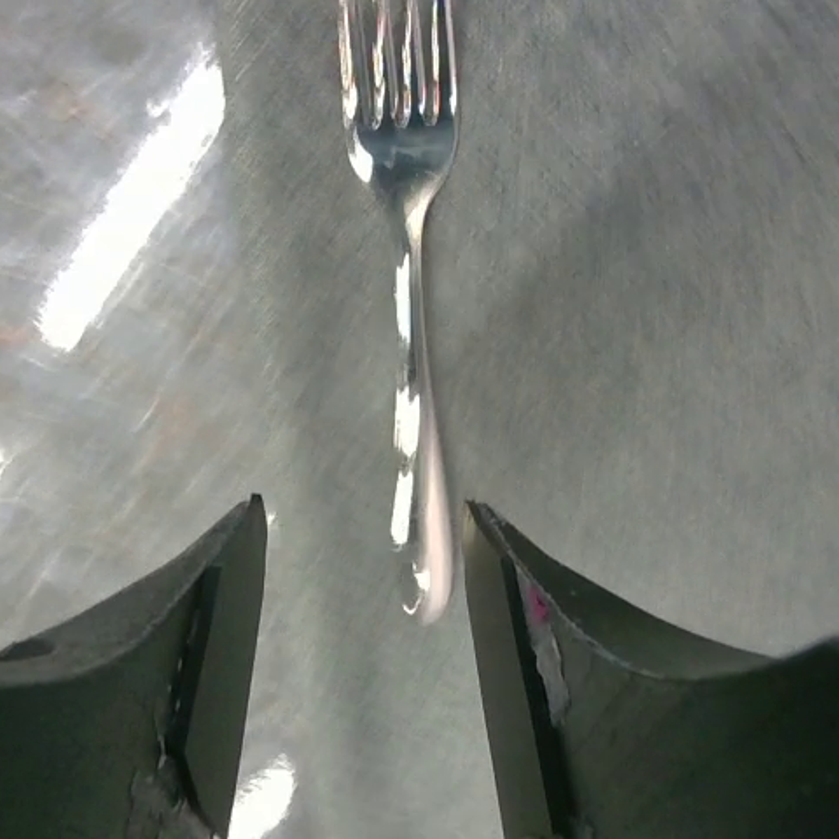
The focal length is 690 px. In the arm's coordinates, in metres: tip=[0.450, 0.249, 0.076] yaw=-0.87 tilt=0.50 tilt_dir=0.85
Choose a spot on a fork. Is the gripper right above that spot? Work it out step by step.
Fork: pixel (397, 51)
Where the gripper would land: (381, 423)
Offset right in the image ≈ 0.005 m
Offset up in the image ≈ 0.097 m
Image right, in the arm's axes = (cos(yaw), sin(yaw)) = (cos(-0.87), sin(-0.87)) = (0.645, -0.764)
Image up, in the arm's axes = (-sin(yaw), cos(yaw)) = (0.764, 0.645)
Move = offset right × image right + offset up × image up = 0.005 × (0.645, -0.764) + 0.097 × (0.764, 0.645) = (0.077, 0.059) m
New position = tip + move = (0.450, 0.249) + (0.077, 0.059) = (0.527, 0.308) m
Length of the move = √(0.077² + 0.059²) = 0.097 m
Lined up (within 0.02 m)? 0.097 ≥ 0.02, so no
